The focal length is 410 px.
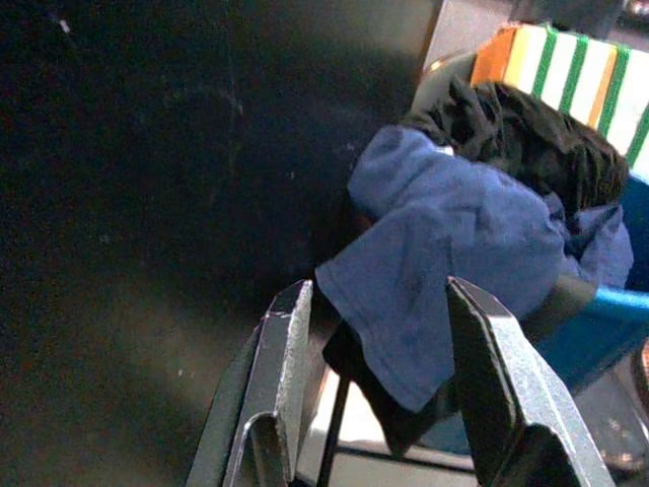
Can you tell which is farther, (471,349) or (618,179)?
(618,179)

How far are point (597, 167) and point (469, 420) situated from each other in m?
0.483

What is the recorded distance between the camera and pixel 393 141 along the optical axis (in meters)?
0.342

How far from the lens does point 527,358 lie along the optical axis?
7.6cm

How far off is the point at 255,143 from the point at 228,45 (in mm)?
50

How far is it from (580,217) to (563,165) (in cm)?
10.2

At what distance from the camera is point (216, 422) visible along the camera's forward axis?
6.9 cm

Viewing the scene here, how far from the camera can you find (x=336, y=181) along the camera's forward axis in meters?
0.335

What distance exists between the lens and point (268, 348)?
80 millimetres

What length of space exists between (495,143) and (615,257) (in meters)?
0.176

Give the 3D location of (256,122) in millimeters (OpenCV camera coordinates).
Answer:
(-32, -53, 181)

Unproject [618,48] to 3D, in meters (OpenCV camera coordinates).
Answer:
(0.354, -0.236, 0.498)

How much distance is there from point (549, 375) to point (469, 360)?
0.061ft

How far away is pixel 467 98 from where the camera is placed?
1.543 ft

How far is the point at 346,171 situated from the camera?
353 millimetres

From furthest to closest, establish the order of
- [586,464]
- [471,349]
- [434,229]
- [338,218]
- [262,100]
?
1. [338,218]
2. [434,229]
3. [262,100]
4. [471,349]
5. [586,464]

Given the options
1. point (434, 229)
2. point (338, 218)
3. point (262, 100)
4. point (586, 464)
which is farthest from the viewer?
point (338, 218)

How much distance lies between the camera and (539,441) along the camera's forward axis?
2.58 inches

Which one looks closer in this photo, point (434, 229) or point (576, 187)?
point (434, 229)

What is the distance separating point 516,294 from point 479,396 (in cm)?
19.0

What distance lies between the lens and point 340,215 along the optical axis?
38.3cm

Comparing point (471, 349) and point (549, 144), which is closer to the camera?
point (471, 349)

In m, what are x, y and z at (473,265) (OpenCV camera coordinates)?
(0.092, 0.015, 0.259)
